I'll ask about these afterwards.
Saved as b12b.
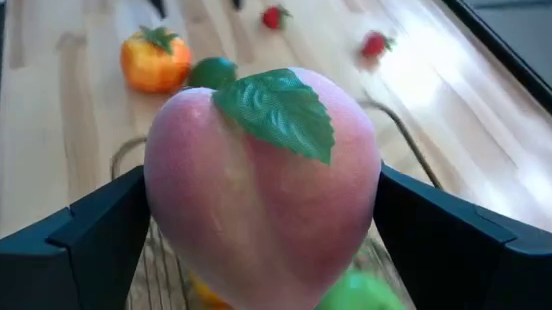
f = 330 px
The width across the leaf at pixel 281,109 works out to 0.032 meters.
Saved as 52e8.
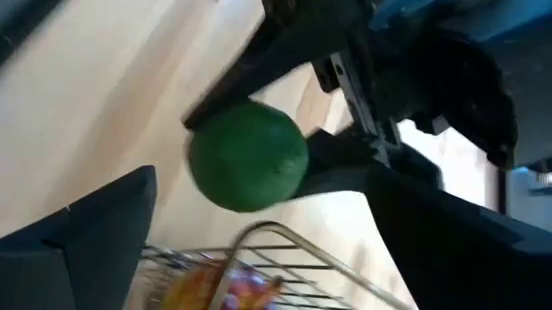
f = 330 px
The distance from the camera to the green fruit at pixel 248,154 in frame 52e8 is 0.128 meters.
